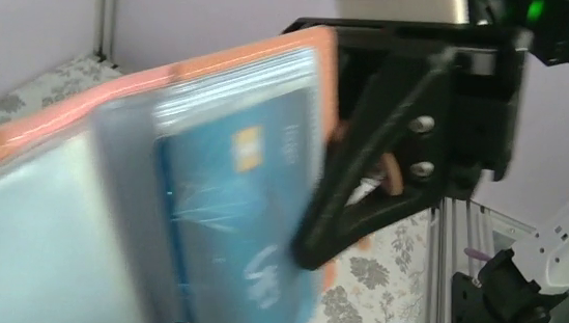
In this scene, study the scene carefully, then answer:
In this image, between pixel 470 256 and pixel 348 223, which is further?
pixel 470 256

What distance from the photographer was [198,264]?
109 millimetres

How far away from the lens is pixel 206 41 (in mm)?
840

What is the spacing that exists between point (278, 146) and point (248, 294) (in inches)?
1.67

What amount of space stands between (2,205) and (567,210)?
0.564m

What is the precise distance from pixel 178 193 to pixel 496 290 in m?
0.545

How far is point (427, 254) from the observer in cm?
71.4

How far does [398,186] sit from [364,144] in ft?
0.116

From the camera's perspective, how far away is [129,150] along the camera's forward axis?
9.5 cm

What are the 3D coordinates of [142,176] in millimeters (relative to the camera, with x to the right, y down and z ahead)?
(-31, 3, 98)

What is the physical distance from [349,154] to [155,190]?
0.232ft

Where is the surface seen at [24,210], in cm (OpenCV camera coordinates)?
(-4.8, 0.9, 8.1)

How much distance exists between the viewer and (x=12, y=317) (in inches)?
3.26

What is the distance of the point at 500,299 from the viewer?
0.535m

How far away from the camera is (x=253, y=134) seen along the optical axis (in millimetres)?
116

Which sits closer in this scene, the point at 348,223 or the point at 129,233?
the point at 129,233

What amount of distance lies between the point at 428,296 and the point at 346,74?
55.3 centimetres

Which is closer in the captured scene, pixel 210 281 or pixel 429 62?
pixel 210 281

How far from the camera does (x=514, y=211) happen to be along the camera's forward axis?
84.9 centimetres

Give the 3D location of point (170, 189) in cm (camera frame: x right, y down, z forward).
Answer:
(-2.5, 0.6, 9.9)

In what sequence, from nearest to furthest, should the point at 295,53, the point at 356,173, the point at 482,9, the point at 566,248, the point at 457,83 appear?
1. the point at 295,53
2. the point at 356,173
3. the point at 457,83
4. the point at 482,9
5. the point at 566,248

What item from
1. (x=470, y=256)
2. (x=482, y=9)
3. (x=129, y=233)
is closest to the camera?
(x=129, y=233)

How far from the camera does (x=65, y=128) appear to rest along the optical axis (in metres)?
0.086
